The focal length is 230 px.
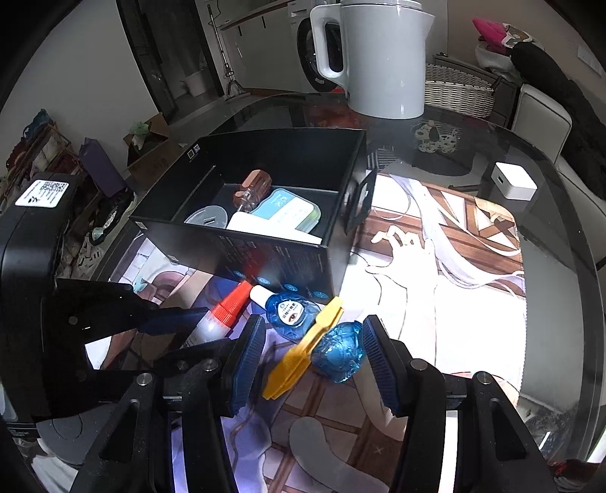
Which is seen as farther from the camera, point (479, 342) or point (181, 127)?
point (181, 127)

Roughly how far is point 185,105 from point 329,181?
3.147 metres

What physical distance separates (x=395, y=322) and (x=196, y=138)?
1.886 metres

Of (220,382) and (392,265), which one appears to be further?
(392,265)

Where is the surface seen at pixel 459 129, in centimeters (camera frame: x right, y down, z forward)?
(24.8, -22.7, 29.0)

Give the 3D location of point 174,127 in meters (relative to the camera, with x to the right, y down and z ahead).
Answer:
(-1.410, -1.364, 1.734)

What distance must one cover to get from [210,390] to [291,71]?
75.68 inches

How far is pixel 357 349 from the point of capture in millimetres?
135

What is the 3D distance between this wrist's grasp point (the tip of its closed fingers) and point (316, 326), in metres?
0.007

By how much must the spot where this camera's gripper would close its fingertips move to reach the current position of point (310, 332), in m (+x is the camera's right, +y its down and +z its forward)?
(-0.003, 0.005, 0.006)

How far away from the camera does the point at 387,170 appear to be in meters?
0.241

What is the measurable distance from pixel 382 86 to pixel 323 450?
1.458 ft

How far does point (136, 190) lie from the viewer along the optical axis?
1.195m

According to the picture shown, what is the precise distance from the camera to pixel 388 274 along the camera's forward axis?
173 millimetres

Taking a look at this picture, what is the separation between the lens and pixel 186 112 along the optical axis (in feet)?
6.061

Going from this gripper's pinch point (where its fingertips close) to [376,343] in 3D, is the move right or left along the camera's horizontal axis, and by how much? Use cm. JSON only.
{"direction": "right", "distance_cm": 2.5}

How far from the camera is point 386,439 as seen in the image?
111 mm

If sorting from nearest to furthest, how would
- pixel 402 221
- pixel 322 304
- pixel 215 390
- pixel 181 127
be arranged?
pixel 215 390, pixel 322 304, pixel 402 221, pixel 181 127

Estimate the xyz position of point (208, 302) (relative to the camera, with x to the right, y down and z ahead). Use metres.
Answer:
(-0.089, 0.033, 0.182)

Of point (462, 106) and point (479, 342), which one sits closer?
point (479, 342)

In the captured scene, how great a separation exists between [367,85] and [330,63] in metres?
0.148

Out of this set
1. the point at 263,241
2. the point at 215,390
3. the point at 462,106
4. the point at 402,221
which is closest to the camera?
the point at 215,390

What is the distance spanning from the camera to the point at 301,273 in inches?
5.23

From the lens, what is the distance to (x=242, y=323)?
0.167m

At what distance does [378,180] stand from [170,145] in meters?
1.409

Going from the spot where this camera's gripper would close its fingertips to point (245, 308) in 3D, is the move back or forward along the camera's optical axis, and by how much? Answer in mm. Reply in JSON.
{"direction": "forward", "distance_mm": 43}

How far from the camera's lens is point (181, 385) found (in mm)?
67
